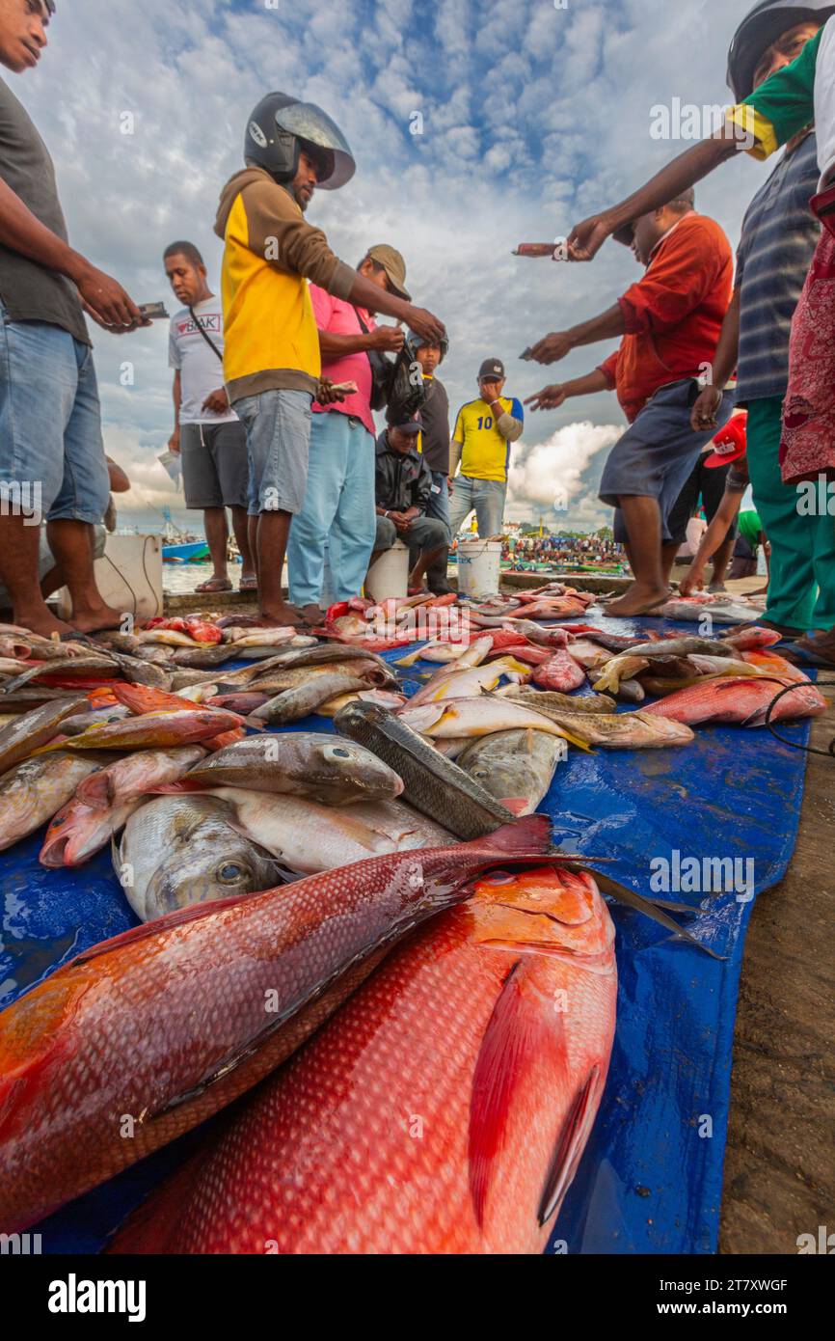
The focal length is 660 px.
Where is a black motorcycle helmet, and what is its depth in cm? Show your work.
Pixel: (294, 137)
Edges: (250, 119), (356, 169)
Size in pixels = sqrt((356 - 250)^2 + (169 - 119)^2) = 117 px
Actual size ≈ 29.2 cm
Depth = focal length * actual size / size in pixels = 660 * 29.2 / 117 = 164.7 cm
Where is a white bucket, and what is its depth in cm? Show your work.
Pixel: (126, 577)
Edges: (61, 618), (161, 553)
Size in pixels = sqrt((161 - 61)^2 + (618 - 553)^2) = 119 px
Actual size ≈ 38.4 cm
Depth = focal length * actual size / size in pixels = 660 * 38.4 / 119 = 213.0 cm
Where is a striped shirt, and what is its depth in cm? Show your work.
Pixel: (776, 271)
Edges: (752, 399), (806, 137)
Size in pixels = sqrt((806 - 752)^2 + (399 - 137)^2) = 268 px
Actual size ≈ 62.2 cm
Depth = focal length * actual size / size in pixels = 660 * 62.2 / 268 = 153.2 cm
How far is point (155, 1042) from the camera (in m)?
0.507
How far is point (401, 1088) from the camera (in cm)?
49.7
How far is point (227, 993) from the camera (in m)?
0.522
